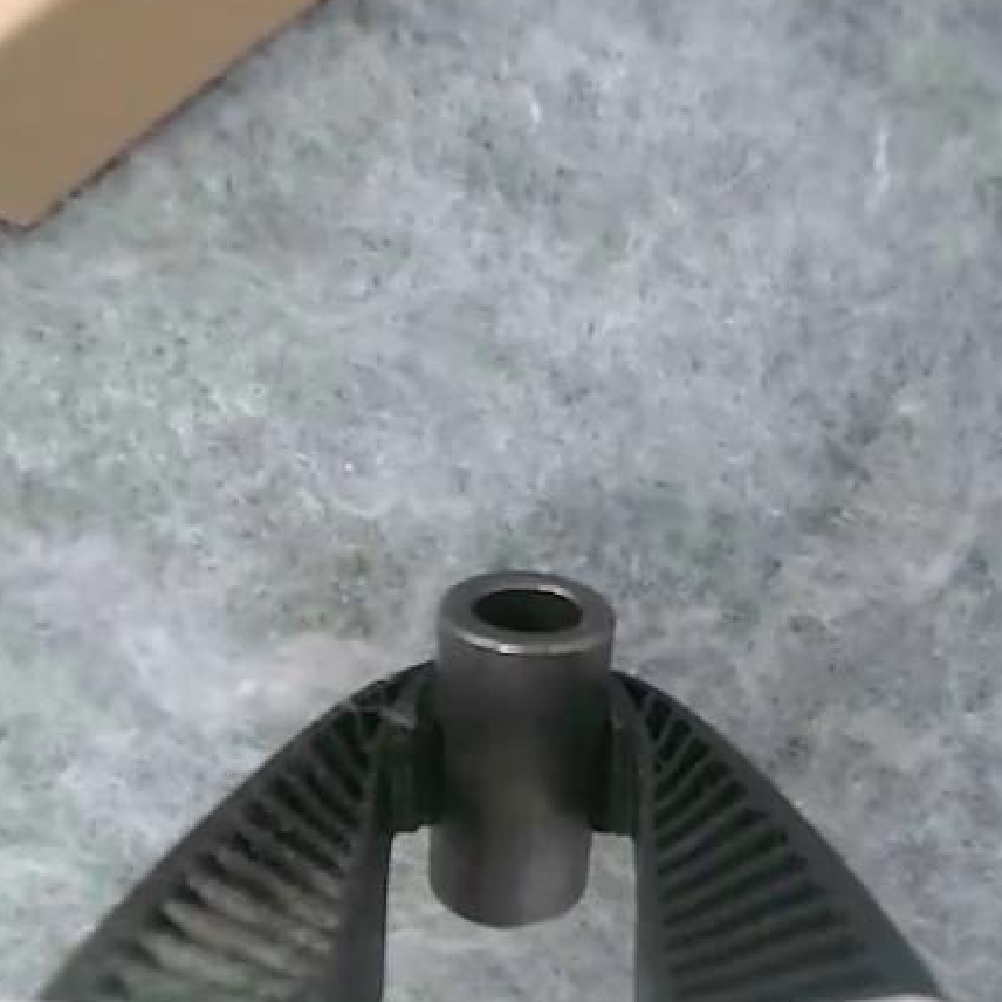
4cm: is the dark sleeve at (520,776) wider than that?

no

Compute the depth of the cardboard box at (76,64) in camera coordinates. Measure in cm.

about 10.8cm

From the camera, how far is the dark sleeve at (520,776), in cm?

about 11.4cm

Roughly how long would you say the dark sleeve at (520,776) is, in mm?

about 41mm

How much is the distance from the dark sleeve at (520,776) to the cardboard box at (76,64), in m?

about 0.087m

